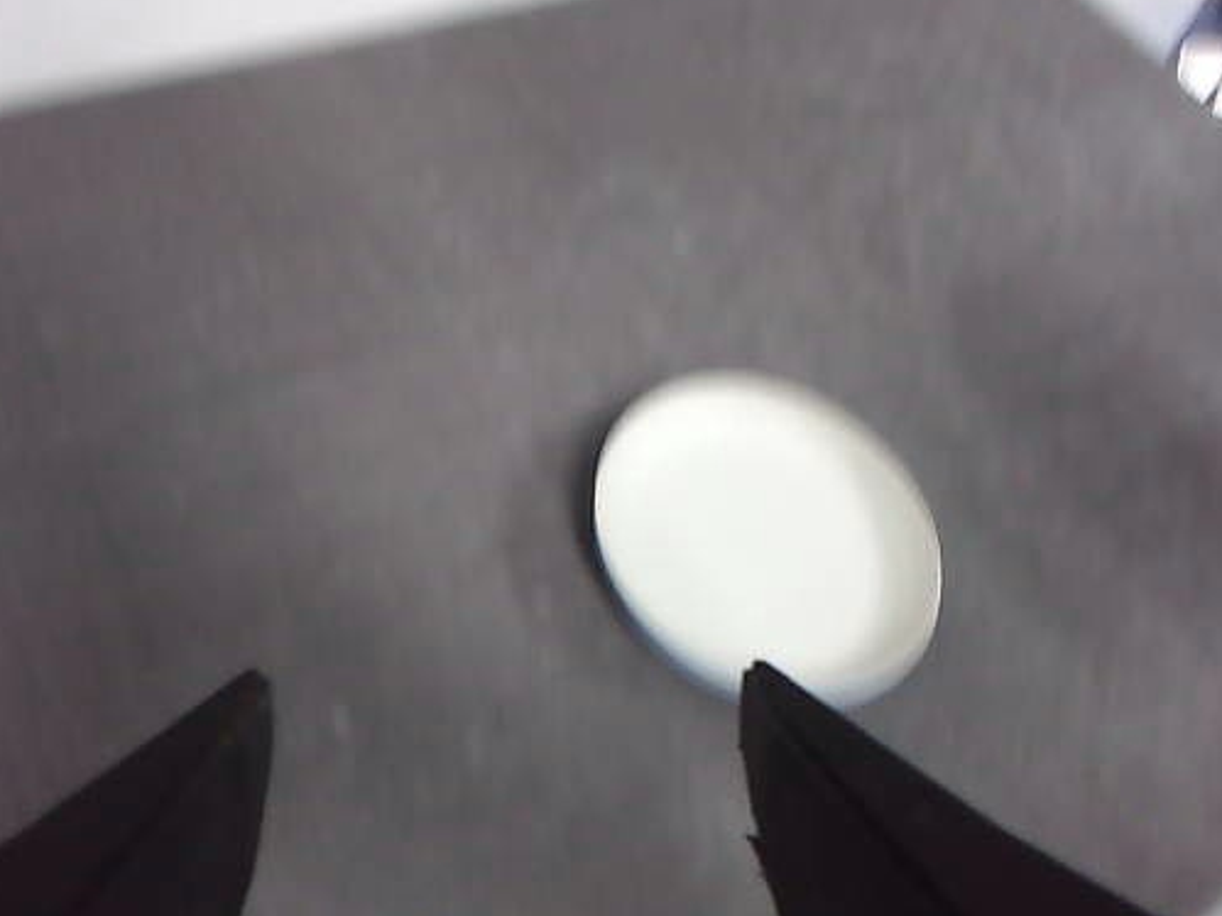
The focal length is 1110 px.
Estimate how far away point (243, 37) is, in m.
0.800
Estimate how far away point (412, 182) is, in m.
0.782
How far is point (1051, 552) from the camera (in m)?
0.690
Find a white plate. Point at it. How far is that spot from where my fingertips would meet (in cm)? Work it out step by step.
Where the fingertips would meet: pixel (519, 699), depth ≈ 12.3 cm
White plate: pixel (767, 530), depth ≈ 65.8 cm
Forward = object depth - fingertip depth = 65.8 - 12.3 = 53.5 cm
Right of the fingertips ≈ 15.1 cm
Down from the fingertips ≈ 2.8 cm
Total distance = √(forward² + right² + down²) = √(53.5² + 15.1² + 2.8²) = 55.7 cm
